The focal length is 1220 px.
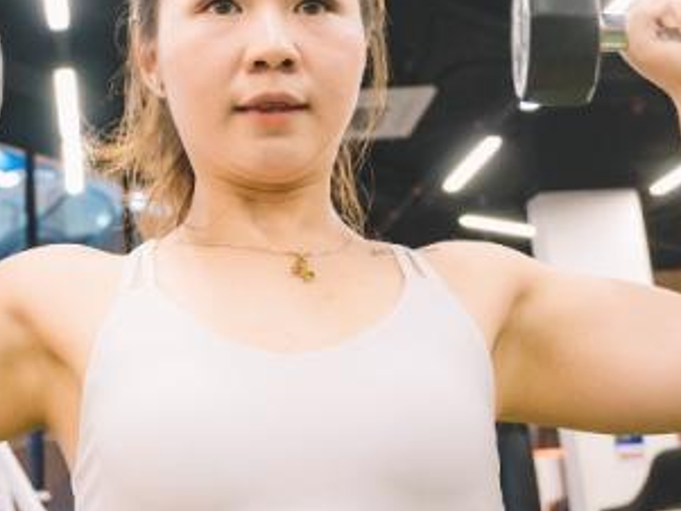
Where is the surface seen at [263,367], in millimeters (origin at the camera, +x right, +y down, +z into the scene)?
(-55, 76, 857)

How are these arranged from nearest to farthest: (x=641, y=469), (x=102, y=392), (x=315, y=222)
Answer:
1. (x=102, y=392)
2. (x=315, y=222)
3. (x=641, y=469)

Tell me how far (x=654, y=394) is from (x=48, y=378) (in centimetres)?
48

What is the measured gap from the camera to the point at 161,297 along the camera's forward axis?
2.98ft

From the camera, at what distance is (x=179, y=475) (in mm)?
811

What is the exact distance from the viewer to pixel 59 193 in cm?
882

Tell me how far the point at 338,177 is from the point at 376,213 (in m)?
9.57

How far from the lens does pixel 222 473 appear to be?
0.81 meters

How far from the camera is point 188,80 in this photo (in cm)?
96

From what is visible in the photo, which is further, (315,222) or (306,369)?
(315,222)

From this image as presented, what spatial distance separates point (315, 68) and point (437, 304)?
201mm

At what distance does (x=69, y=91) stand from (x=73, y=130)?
66cm

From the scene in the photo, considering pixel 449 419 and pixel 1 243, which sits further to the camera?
pixel 1 243

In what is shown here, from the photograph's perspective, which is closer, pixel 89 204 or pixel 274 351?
pixel 274 351

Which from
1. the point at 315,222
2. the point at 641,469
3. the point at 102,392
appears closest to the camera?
the point at 102,392

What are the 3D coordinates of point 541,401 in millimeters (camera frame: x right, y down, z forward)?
(157, 116, 1073)

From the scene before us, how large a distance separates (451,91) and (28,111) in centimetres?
298

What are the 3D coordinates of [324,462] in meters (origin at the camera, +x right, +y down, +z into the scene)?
(-0.01, 0.13, 0.83)

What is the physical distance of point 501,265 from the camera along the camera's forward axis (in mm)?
1063

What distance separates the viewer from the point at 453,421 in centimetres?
88

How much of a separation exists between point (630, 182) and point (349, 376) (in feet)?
27.2

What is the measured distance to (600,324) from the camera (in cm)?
106

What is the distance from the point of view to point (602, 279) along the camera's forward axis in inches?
45.0
